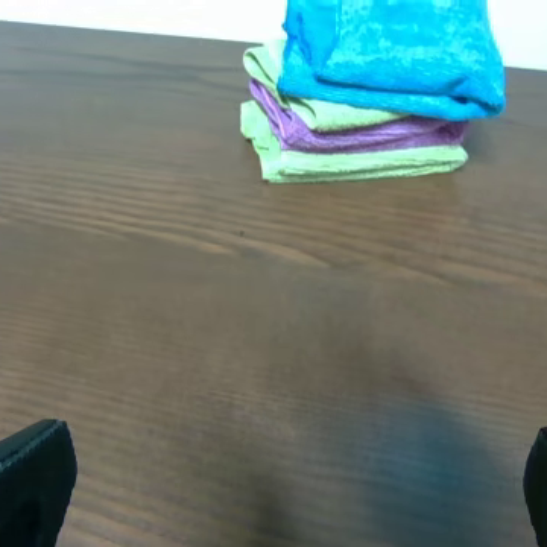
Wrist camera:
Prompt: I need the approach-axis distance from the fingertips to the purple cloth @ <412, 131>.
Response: 29.6cm

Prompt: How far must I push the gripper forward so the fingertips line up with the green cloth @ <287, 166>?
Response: 28.5cm

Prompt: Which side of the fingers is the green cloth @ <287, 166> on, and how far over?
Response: Left: 0.6cm

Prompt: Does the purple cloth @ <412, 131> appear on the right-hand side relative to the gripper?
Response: Yep

